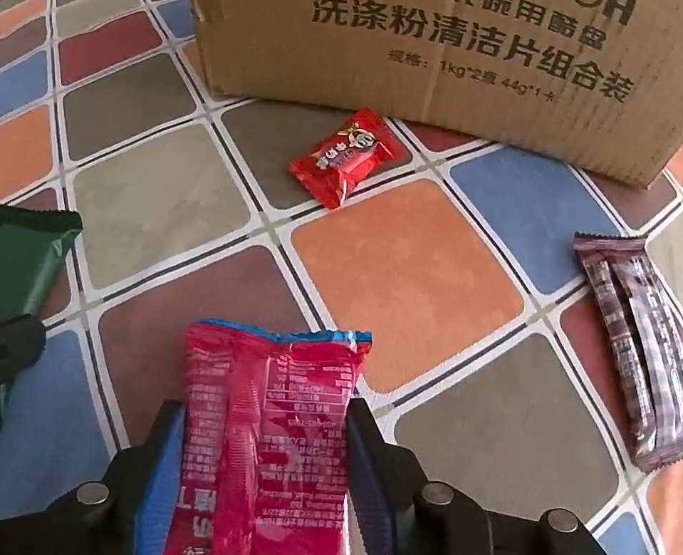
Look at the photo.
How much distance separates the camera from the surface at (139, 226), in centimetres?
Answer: 15.6 cm
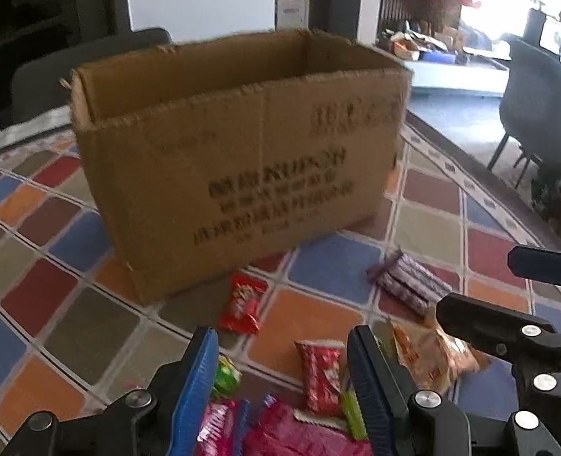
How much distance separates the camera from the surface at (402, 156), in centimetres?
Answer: 41.9 cm
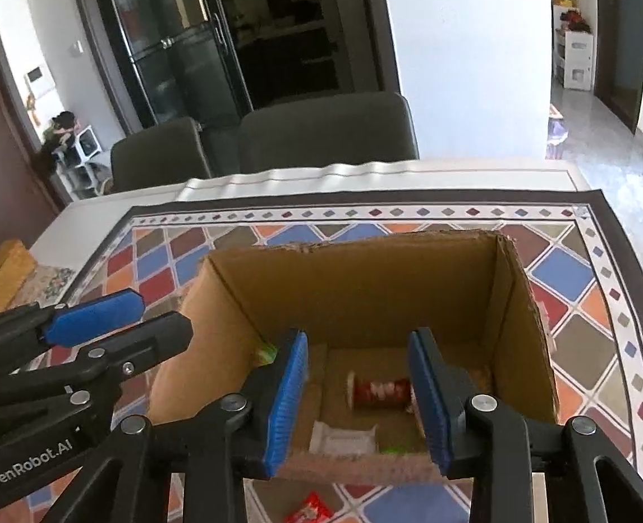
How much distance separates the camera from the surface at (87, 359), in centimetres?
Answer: 10.1 cm
